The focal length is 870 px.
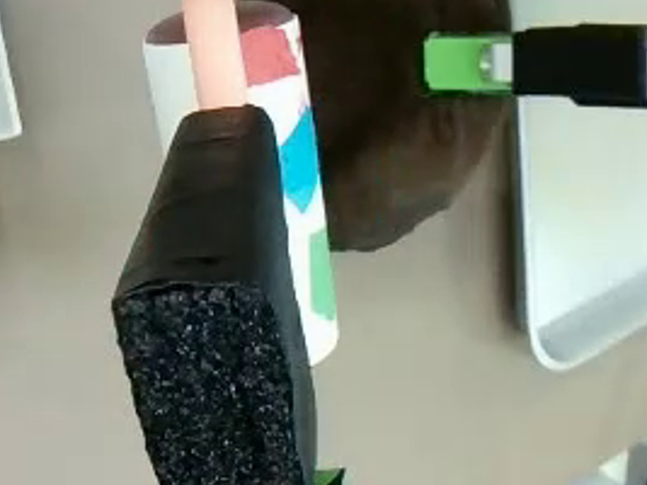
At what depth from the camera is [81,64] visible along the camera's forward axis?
37.7cm

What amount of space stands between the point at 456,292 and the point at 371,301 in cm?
7.2

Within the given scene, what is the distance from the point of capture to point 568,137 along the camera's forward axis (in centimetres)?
59.7

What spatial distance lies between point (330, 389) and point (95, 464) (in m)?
0.150

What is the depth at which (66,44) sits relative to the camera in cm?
37.1

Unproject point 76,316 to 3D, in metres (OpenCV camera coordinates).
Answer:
(-0.116, 0.034, 0.398)

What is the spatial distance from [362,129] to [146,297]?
11.83 inches

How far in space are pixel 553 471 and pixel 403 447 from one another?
18.8 cm

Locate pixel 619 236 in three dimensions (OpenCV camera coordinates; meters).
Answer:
(0.232, -0.007, 0.661)

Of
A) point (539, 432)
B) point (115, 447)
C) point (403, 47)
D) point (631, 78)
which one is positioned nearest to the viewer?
point (631, 78)

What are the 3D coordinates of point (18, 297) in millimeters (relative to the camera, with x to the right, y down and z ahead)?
(-138, 24, 379)

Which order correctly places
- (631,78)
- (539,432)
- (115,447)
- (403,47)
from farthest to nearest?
1. (539,432)
2. (115,447)
3. (403,47)
4. (631,78)

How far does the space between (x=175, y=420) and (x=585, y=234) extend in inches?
22.61

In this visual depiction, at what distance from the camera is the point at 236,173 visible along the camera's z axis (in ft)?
0.419

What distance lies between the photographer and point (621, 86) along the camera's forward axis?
31.7 centimetres

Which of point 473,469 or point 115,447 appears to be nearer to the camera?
point 115,447

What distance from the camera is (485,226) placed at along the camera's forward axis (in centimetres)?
56.3

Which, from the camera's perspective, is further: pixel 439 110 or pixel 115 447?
pixel 115 447

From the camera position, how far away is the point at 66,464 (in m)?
0.409

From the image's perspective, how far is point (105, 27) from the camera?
38.1cm

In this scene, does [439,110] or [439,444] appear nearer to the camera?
[439,110]

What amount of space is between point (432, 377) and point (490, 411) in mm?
73

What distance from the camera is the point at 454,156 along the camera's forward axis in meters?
0.392
